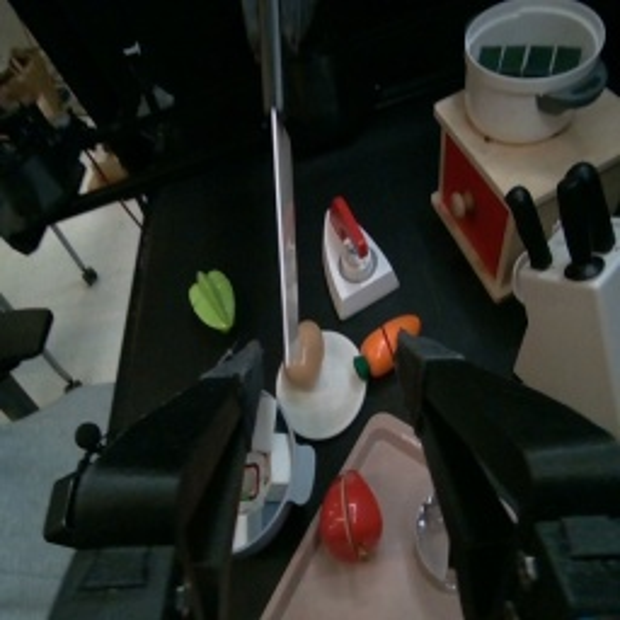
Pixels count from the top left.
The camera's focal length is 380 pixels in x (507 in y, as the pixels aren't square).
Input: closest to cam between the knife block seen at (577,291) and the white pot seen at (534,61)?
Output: the knife block
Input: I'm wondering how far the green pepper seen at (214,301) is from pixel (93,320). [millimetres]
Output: 1203mm
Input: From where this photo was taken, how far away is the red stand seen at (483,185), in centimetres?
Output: 38.8cm
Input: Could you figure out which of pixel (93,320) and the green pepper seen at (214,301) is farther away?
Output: pixel (93,320)
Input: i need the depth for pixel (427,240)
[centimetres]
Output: 49.3cm
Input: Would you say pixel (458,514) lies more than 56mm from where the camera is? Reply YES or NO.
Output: YES
